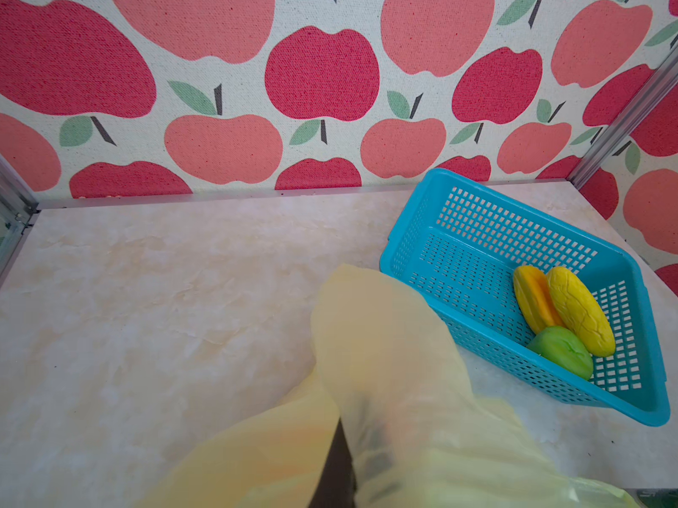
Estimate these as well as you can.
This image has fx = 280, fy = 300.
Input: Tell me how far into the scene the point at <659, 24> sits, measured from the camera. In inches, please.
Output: Approx. 18.7 in
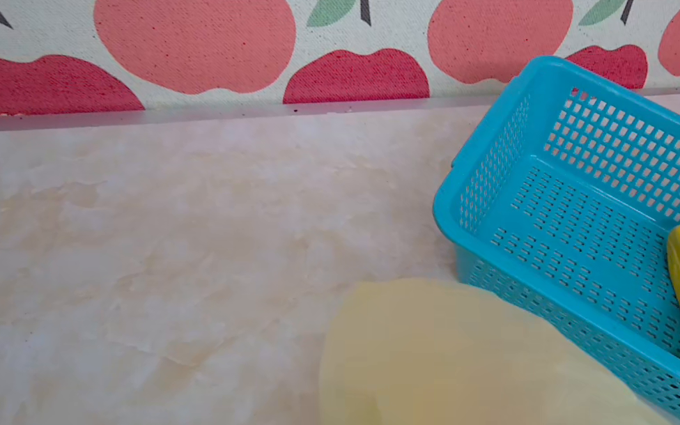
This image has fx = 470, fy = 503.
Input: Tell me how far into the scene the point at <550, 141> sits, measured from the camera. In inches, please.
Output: Approx. 20.0 in
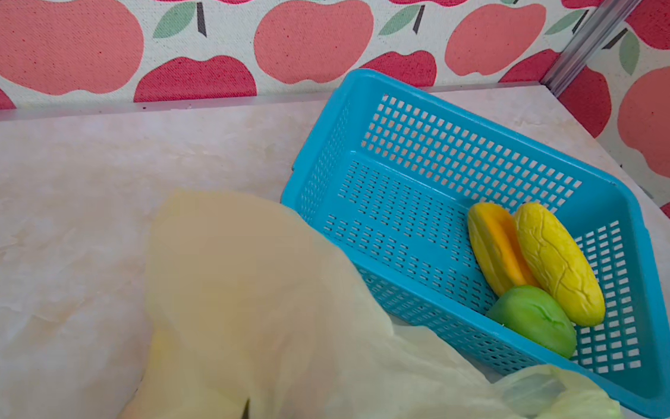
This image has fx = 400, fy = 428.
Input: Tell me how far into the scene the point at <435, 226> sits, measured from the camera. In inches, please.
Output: Approx. 21.6 in
